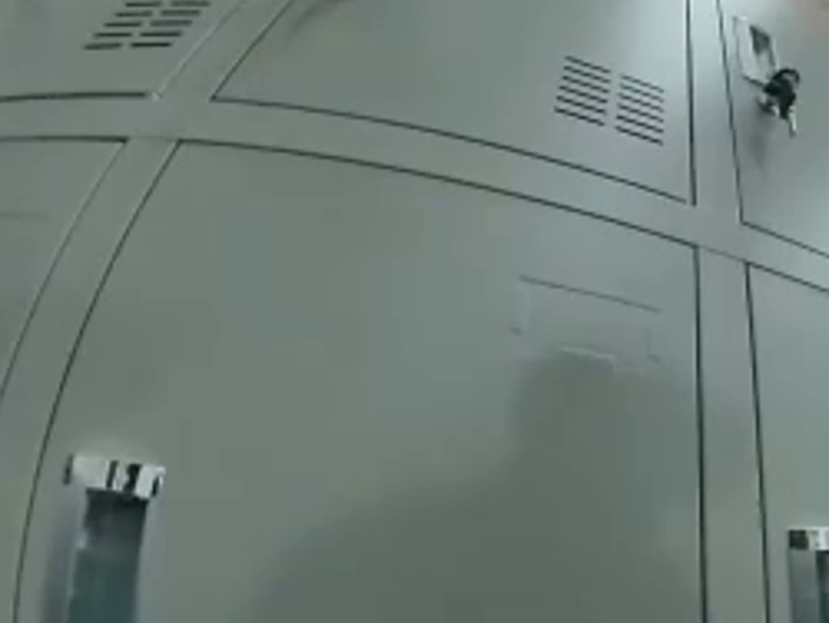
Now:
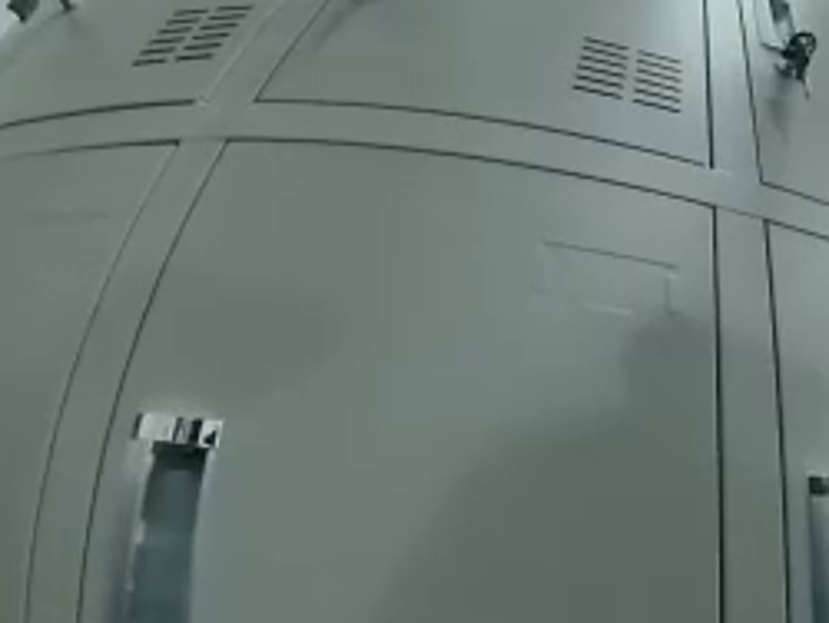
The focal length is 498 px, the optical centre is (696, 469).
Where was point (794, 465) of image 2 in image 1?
[773, 516]
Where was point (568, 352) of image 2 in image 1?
[545, 398]
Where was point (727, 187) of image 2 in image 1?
[709, 225]
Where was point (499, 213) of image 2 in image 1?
[473, 242]
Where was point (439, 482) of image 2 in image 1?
[406, 539]
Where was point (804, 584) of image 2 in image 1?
out of view
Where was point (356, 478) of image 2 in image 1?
[314, 534]
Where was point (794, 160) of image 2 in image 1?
[773, 200]
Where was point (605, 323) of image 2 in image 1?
[583, 366]
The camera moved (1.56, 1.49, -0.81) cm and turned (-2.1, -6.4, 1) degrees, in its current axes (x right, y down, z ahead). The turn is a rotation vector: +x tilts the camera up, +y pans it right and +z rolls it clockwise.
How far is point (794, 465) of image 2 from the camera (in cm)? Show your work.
In image 1: (773, 516)
Lens distortion: small
Without the rotation = (773, 516) rotated by (2.1, 6.4, -1) degrees = (832, 497)
Parallax in x = 832 - 794 = 38 px
Pixels from centre = 832 - 696 = 136 px
Depth = (focal length · move right - pixels from centre · move ahead) / parallax = (498 · 1.56 - 136 · (-0.81)) / 38 = (776.88 - (-110.16)) / 38 = 887.04 / 38 = 23.3 cm
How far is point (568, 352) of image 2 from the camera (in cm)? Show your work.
In image 1: (545, 398)
Lens distortion: small
Without the rotation = (545, 398) rotated by (2.1, 6.4, -1) degrees = (602, 384)
Parallax in x = 602 - 568 = 34 px
Pixels from centre = 602 - 696 = -94 px
Depth = (focal length · move right - pixels from centre · move ahead) / parallax = (498 · 1.56 - (-94) · (-0.81)) / 34 = (776.88 - 76.14) / 34 = 700.74 / 34 = 20.6 cm
